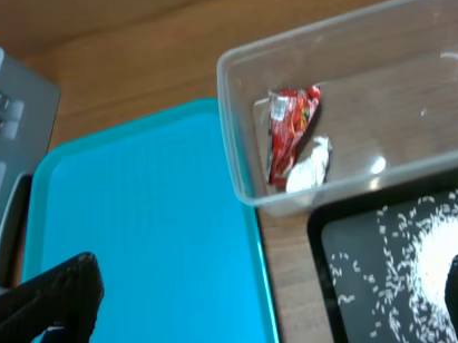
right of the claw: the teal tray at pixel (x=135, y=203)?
No.

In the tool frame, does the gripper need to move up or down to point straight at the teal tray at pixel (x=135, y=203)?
down

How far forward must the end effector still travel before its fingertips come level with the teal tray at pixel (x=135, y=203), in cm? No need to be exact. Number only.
32

